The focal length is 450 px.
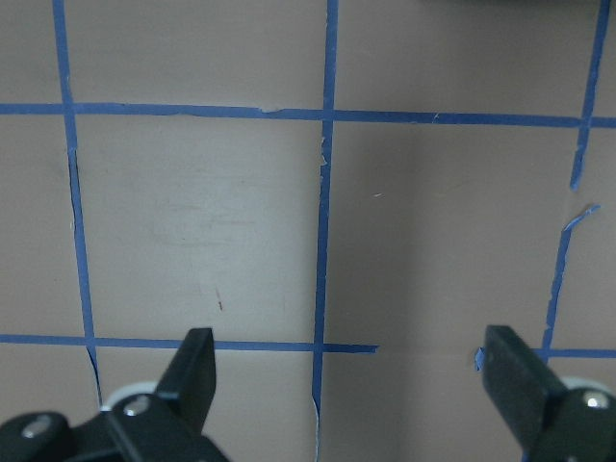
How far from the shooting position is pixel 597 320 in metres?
0.46

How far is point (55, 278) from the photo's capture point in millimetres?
450

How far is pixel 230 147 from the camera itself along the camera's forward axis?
1.367 ft

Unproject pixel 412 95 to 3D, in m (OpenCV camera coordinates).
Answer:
(0.087, -0.121, 0.408)

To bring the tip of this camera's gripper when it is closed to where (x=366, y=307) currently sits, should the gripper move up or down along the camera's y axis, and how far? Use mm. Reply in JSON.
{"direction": "down", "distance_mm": 41}

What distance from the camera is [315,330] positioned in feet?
1.52

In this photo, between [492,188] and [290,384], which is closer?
[492,188]

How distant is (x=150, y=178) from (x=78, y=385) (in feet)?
0.80

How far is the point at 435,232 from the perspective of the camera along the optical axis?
440 millimetres

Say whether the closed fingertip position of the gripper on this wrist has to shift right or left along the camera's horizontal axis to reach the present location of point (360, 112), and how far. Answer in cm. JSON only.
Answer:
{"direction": "right", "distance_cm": 2.9}

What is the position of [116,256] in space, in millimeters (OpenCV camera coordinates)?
(-195, 27, 442)

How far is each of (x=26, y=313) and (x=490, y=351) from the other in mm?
477

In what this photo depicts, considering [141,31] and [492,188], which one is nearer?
[141,31]

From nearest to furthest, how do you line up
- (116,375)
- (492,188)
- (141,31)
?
(141,31) < (492,188) < (116,375)

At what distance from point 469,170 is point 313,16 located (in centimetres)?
19.9

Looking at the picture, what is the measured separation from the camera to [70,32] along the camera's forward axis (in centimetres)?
39.4

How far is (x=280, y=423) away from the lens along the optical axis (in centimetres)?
49.3

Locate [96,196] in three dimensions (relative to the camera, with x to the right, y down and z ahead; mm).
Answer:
(-209, -31, 428)

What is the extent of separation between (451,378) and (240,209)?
285 mm

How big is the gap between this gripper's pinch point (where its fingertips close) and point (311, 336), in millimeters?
316

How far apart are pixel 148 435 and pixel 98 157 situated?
38.7cm

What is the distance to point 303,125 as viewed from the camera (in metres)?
0.41

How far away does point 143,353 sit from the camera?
0.47 metres

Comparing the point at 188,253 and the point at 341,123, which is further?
the point at 188,253

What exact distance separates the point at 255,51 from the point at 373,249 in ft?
0.70

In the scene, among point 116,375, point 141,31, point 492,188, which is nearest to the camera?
point 141,31

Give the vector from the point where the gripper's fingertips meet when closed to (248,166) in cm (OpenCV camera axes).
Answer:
(-7.4, -9.7, 26.2)
